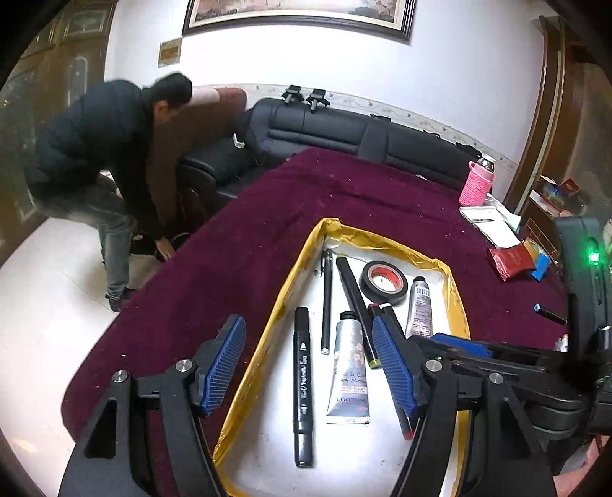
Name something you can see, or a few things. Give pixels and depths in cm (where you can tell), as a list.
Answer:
- dark jacket (96,153)
- yellow-rimmed tray (281,317)
- thin pen (326,302): 23.4 cm
- hand cream tube (349,377): 17.1 cm
- maroon-covered desk (268,237): 30.7 cm
- black sofa (344,134): 133.0 cm

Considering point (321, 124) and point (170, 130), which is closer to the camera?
point (170, 130)

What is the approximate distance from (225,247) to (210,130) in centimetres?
135.8

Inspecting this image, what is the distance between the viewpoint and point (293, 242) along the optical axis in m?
0.31

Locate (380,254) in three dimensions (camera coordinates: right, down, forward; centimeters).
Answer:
(9.4, -0.6, 29.0)

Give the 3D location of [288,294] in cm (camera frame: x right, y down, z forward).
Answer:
(-1.5, 2.9, 19.3)

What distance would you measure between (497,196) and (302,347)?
2100 mm

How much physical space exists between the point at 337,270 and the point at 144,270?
4.411 feet

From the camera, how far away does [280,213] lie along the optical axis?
357 millimetres

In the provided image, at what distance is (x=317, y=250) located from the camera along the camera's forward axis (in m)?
0.27

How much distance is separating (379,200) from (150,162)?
1097mm

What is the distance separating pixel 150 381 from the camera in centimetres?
6.6

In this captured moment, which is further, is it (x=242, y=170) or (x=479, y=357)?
(x=242, y=170)

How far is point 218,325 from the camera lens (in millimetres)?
197

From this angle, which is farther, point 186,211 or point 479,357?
point 186,211

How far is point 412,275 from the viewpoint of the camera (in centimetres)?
29.0

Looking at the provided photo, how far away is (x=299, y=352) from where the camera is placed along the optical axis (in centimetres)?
18.1

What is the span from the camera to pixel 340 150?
1.38m
